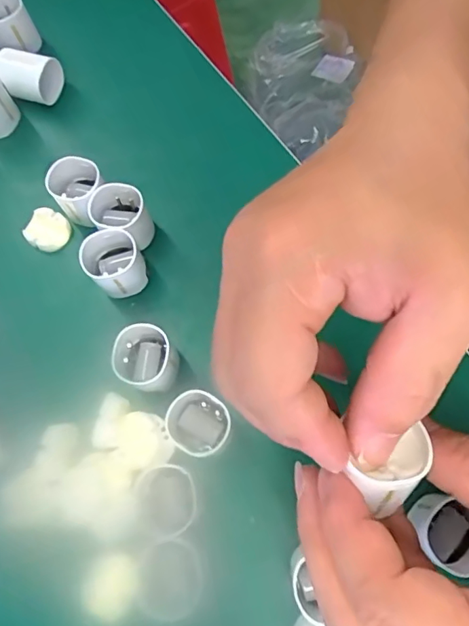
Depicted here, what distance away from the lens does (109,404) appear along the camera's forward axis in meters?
0.275

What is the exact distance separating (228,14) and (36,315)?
118.6 cm

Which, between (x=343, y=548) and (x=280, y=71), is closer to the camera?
(x=343, y=548)

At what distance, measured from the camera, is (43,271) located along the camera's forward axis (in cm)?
31.4

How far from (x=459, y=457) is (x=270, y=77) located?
1044 mm

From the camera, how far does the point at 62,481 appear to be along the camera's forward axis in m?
0.266

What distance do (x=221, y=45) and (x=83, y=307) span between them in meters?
0.754

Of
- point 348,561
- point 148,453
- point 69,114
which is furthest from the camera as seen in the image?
point 69,114

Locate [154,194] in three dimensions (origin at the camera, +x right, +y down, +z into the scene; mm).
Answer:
(-51, -75, 320)

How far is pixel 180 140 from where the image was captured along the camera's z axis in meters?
0.333

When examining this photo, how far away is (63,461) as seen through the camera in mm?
267

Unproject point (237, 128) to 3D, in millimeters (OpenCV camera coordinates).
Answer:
(2, -120, 326)

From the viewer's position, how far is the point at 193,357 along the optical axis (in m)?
0.292

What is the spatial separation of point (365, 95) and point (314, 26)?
93.6cm

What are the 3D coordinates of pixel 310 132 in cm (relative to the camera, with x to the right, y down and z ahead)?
(15.7, -37.5, 103.9)

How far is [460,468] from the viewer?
0.177 metres

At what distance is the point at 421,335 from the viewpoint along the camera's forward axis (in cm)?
15.2

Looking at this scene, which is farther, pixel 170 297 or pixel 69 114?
pixel 69 114

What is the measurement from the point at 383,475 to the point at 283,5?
150.2cm

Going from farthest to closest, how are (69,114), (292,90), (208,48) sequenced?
(292,90) > (208,48) > (69,114)

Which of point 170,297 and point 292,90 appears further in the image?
point 292,90

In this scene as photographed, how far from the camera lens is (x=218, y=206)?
319 mm

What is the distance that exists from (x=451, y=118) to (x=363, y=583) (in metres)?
0.154
